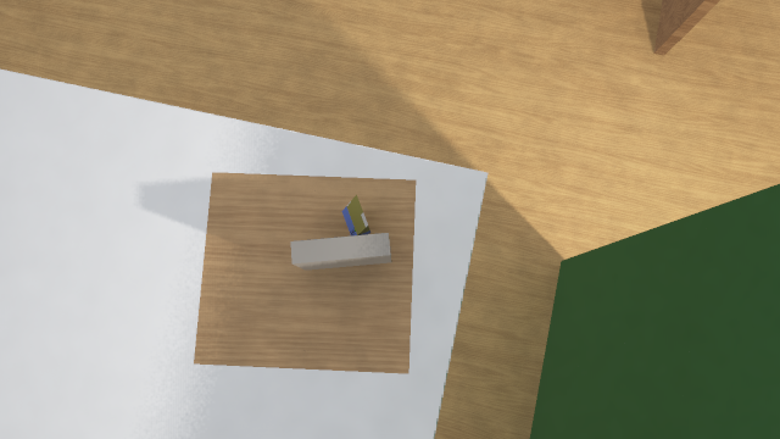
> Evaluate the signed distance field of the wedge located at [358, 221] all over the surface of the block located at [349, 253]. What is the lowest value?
approximately 0.9 centimeters
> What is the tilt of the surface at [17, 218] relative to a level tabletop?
approximately 0°
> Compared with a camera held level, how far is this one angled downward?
approximately 80°
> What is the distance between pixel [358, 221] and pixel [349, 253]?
approximately 7.9 centimeters
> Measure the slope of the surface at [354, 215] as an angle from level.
approximately 68°
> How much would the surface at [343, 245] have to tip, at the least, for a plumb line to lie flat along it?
approximately 90°
